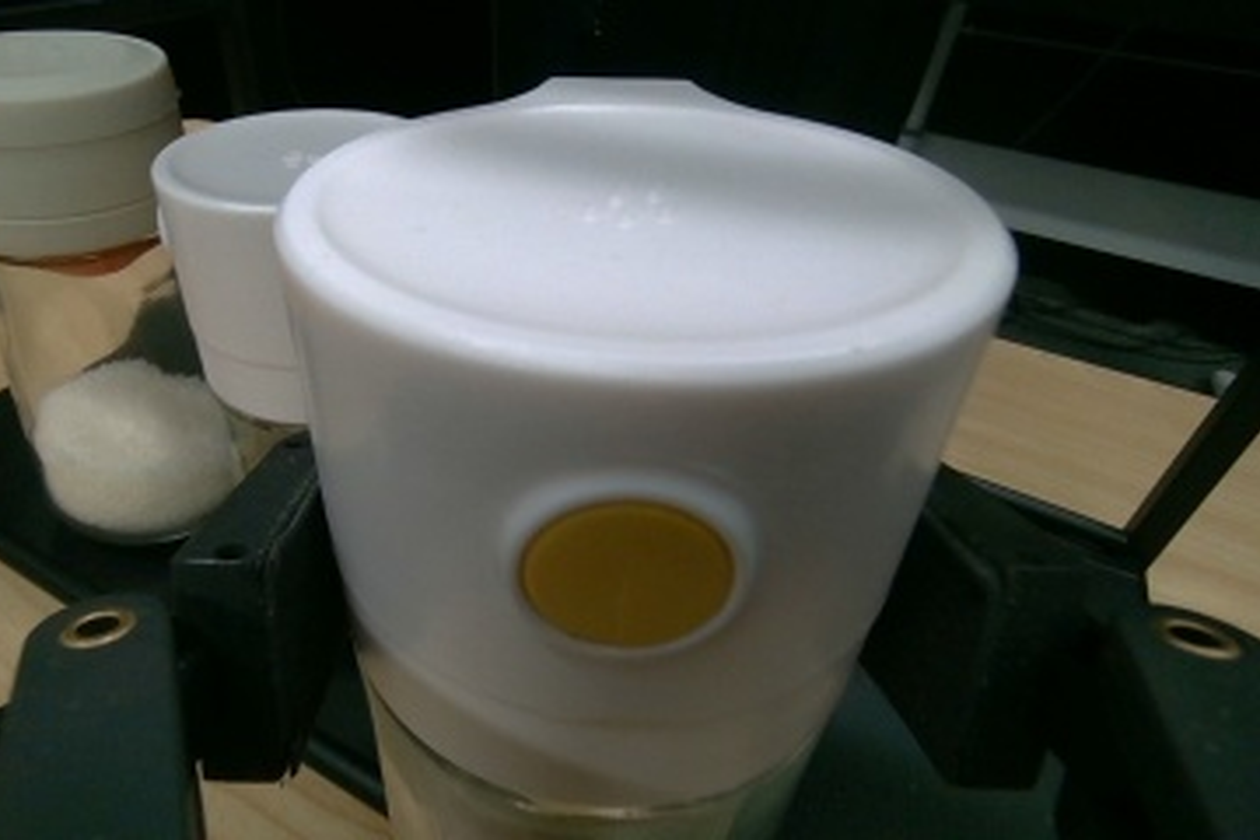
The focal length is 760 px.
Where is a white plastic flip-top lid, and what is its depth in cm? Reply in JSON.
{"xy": [614, 225], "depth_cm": 5.3}
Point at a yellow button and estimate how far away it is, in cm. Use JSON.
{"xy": [624, 565], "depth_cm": 4.7}
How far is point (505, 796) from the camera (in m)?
0.07
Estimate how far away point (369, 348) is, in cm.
4.5
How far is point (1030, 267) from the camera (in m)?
1.80
